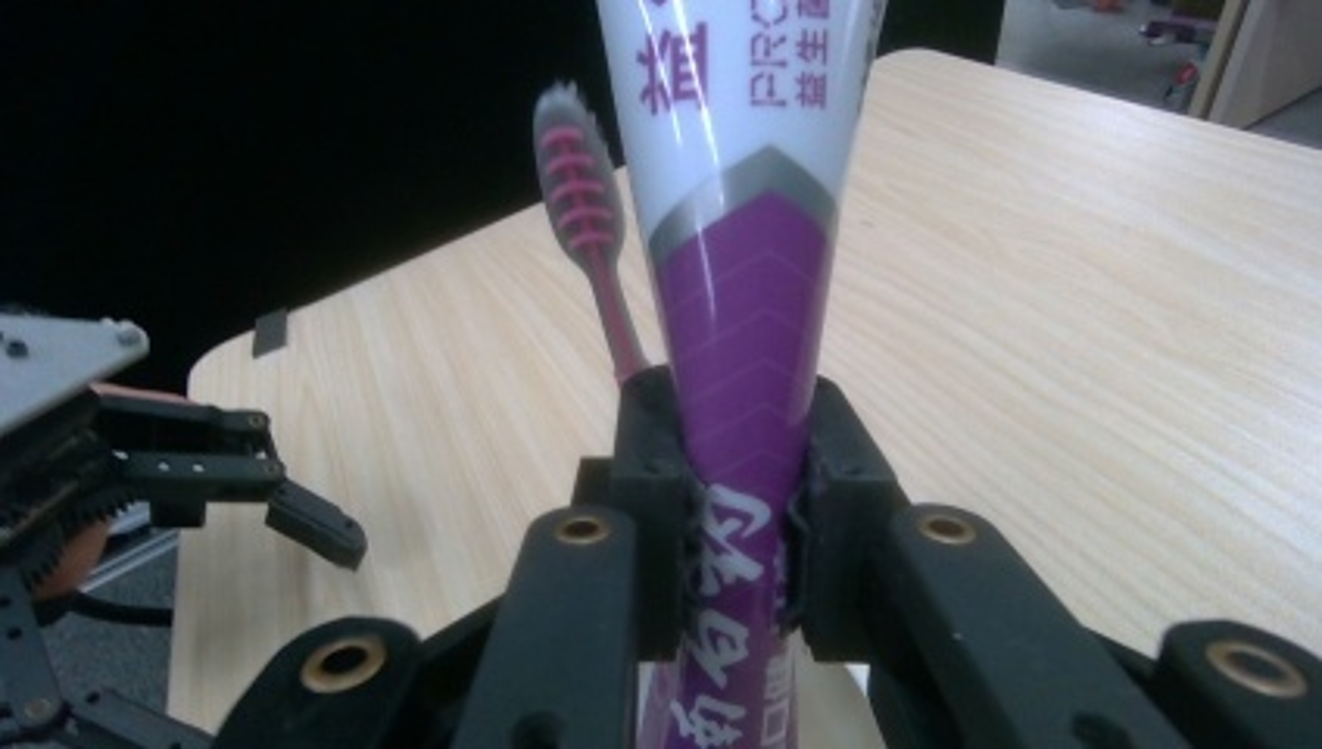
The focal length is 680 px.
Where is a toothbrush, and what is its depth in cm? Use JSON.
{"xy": [575, 170], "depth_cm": 10.8}
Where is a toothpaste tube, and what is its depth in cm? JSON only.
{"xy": [737, 73], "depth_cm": 6.6}
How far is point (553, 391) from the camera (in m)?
0.337
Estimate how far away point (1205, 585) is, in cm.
21.3
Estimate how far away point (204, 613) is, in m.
0.284
